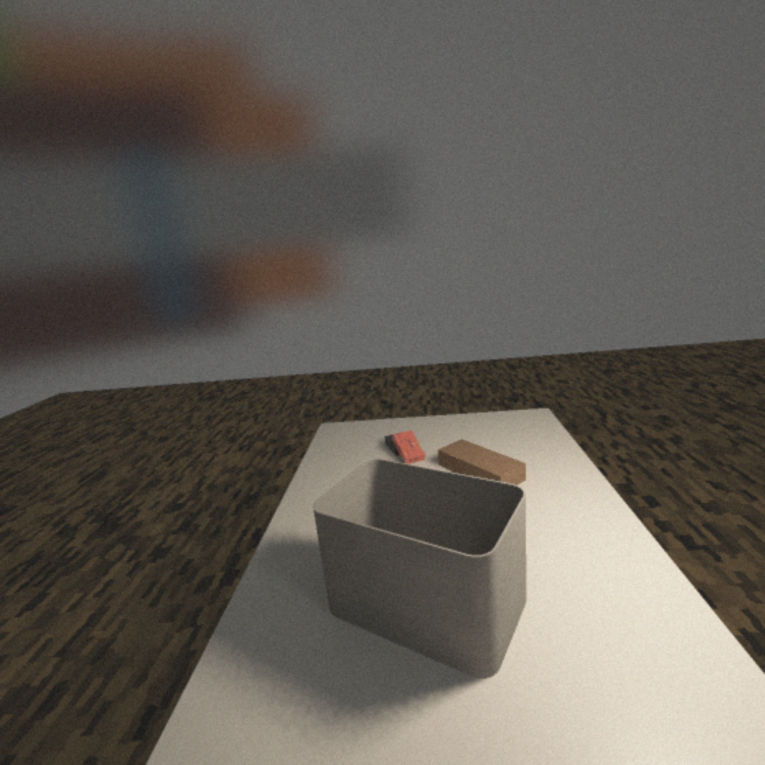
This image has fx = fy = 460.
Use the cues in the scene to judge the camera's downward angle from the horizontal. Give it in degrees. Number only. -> 17
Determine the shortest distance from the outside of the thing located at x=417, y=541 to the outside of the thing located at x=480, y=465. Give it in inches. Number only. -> 10.7
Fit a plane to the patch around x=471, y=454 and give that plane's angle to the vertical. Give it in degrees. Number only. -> 90
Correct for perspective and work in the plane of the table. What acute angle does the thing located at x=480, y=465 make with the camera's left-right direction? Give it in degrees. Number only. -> 54
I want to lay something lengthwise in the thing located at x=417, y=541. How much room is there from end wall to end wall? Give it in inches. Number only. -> 11.3
